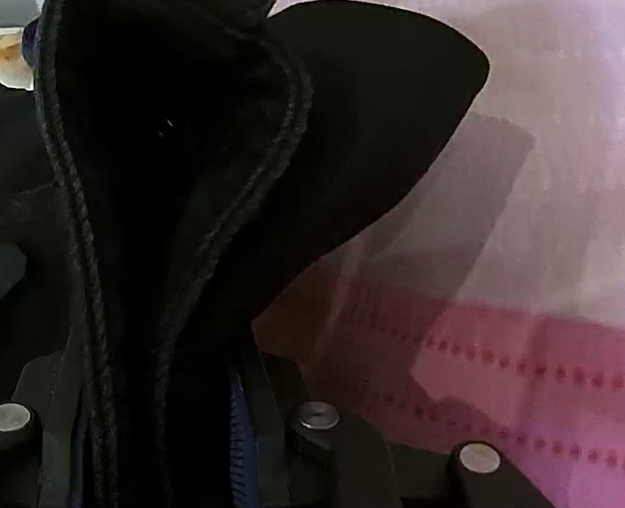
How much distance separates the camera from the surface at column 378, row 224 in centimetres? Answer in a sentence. The camera is 17 centimeters from the surface at column 378, row 224.
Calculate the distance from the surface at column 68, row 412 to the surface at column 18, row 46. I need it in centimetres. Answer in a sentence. They're about 46 centimeters apart.
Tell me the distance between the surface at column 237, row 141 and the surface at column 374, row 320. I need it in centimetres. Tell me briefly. Approximately 9 centimeters.
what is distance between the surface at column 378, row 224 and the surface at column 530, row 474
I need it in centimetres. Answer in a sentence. I get 9 centimeters.
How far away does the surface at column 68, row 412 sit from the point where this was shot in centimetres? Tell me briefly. Somewhere near 8 centimeters.
